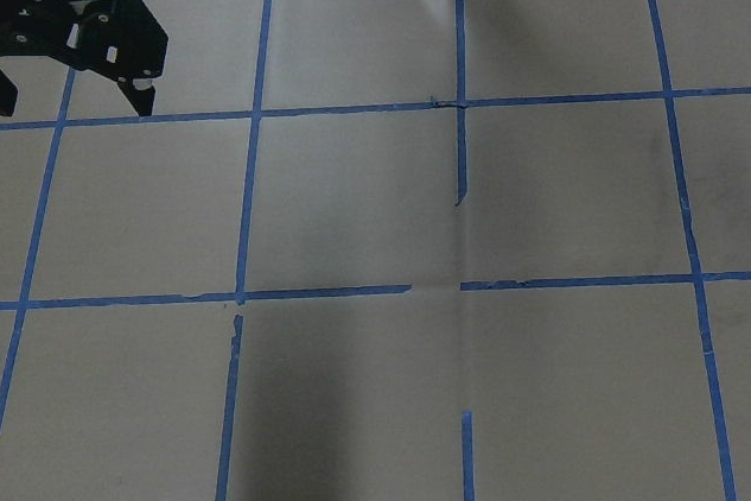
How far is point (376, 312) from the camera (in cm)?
87.5
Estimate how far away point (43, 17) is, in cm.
44.3
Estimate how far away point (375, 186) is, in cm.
94.5
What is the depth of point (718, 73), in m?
0.980
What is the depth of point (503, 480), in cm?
79.7
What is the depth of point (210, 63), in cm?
103.4
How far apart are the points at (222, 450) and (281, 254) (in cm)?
22.0
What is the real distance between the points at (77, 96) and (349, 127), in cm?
34.4
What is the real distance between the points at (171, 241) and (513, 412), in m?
0.429
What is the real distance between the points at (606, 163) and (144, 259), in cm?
53.0
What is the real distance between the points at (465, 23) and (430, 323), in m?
0.408
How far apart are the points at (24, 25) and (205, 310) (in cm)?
47.8
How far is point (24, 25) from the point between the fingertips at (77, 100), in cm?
9.4
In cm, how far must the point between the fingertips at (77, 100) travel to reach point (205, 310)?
38.5
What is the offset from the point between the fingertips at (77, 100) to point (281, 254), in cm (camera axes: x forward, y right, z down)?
37.3, 5.8, 7.9
